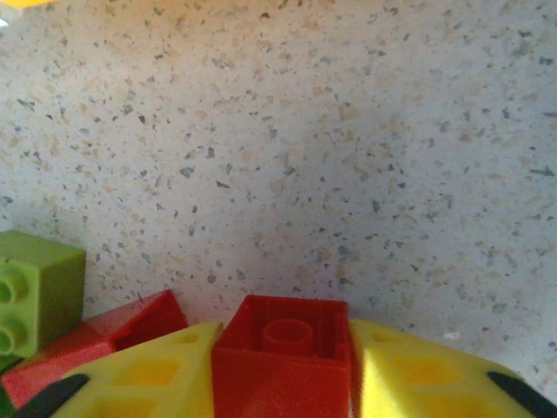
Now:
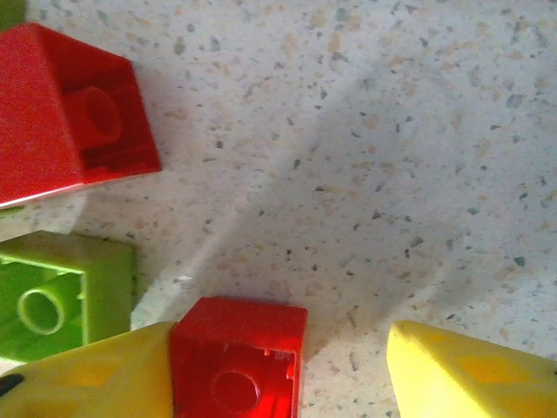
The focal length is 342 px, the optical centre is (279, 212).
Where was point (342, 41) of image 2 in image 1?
[346, 269]
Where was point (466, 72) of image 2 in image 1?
[454, 289]
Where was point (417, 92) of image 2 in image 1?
[415, 305]
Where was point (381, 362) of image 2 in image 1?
out of view
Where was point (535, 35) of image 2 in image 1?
[506, 259]
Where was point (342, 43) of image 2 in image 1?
[346, 271]
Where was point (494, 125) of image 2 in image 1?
[485, 327]
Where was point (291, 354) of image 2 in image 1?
moved
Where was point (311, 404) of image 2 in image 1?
out of view
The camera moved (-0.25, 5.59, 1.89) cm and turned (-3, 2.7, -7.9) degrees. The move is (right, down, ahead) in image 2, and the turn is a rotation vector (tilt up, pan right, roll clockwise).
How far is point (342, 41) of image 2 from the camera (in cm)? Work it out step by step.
Same point in image 1: (346, 269)
Lens distortion: small
Corrected for the turn = (346, 269) rotated by (3, -2.7, 7.9) degrees = (322, 258)
Shift in y = 258 - 41 = 217 px
Pixels from centre = 258 - 212 = 46 px
Depth = (focal length · move down - pixels from centre · move ahead) / shift = (342 · 5.59 - 46 · 1.89) / 217 = (1911.78 - 86.94) / 217 = 1824.84 / 217 = 8.4 cm
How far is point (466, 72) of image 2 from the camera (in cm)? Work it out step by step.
Same point in image 1: (454, 289)
Lens distortion: small
Corrected for the turn = (454, 289) rotated by (3, -2.7, 7.9) degrees = (422, 290)
Shift in y = 290 - 72 = 218 px
Pixels from centre = 290 - 212 = 78 px
Depth = (focal length · move down - pixels from centre · move ahead) / shift = (342 · 5.59 - 78 · 1.89) / 218 = (1911.78 - 147.42) / 218 = 1764.36 / 218 = 8.1 cm
